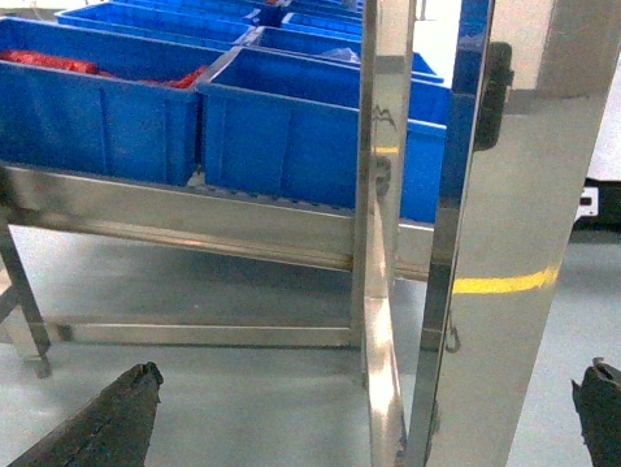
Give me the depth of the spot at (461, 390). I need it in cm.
21.0 cm

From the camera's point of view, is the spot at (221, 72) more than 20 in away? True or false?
True

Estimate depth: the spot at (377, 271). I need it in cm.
76.4 cm

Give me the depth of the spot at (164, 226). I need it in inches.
34.3 in

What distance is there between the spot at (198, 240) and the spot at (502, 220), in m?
0.754 m

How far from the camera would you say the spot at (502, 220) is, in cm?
17.2 cm

